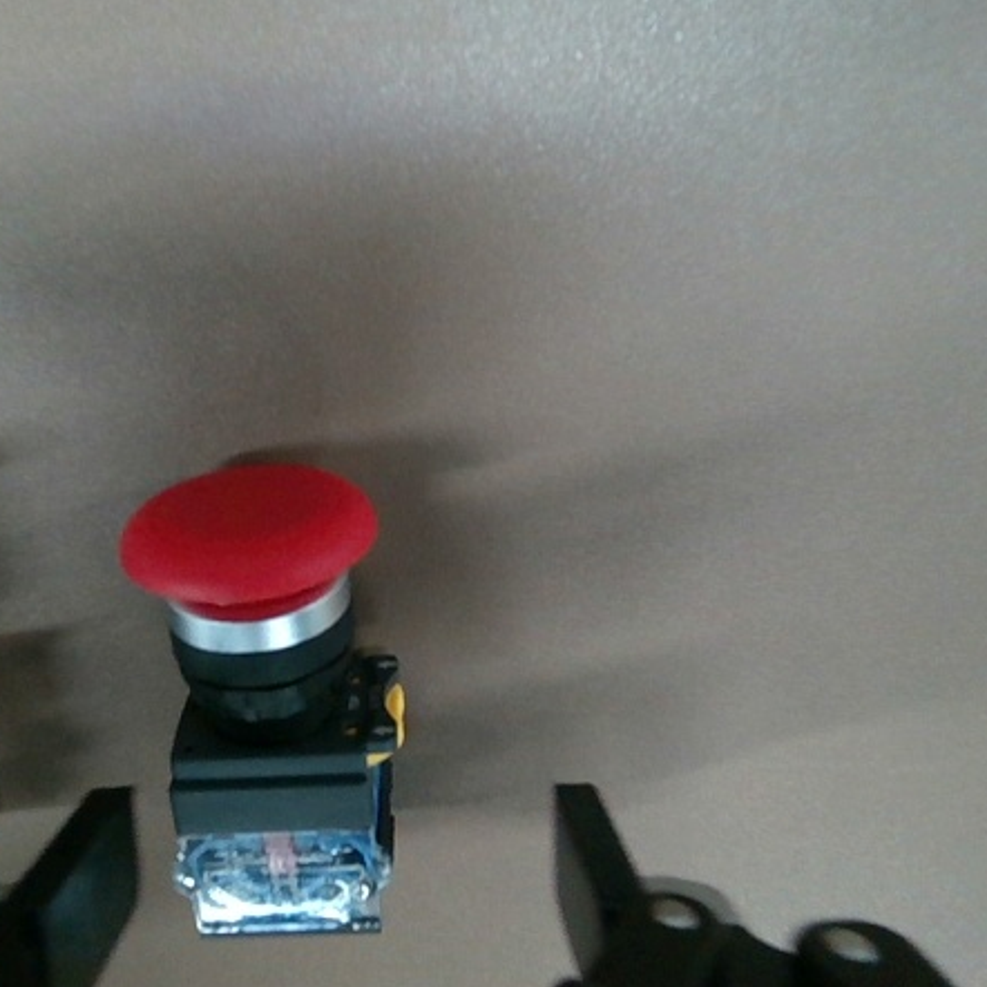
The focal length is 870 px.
Do you know how wide the red cap @ <240, 541> is, in centimeters? Just the number. 3.9
